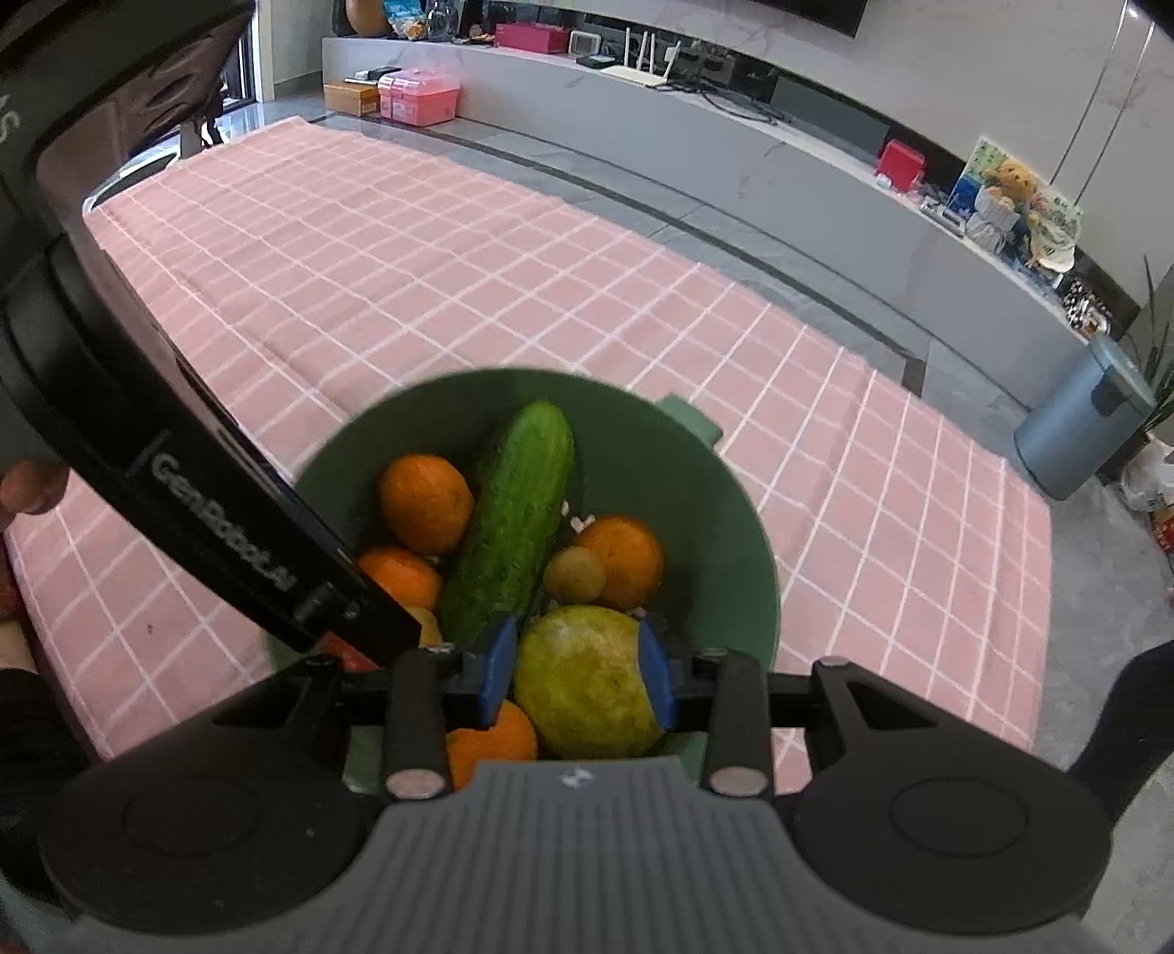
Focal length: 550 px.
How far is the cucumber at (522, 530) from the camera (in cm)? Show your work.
Physical size ≈ 3.5 cm
Edge pixels: (474, 512), (552, 542)
Size in the image = sqrt((552 - 474)^2 + (542 - 512)^2) = 84 px
Distance = focal length * physical size / size in the image = 550 * 3.5 / 84 = 22.9 cm
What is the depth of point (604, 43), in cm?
143.0
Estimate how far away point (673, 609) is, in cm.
25.0
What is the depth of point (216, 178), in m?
0.499
